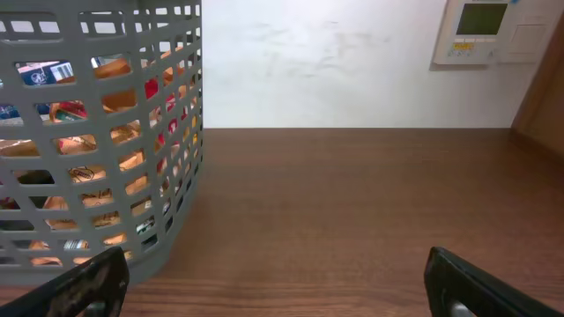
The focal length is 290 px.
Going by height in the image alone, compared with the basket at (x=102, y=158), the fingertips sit lower.
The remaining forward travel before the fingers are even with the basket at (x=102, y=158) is 103 millimetres.
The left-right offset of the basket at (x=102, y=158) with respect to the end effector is 121 millimetres to the left.
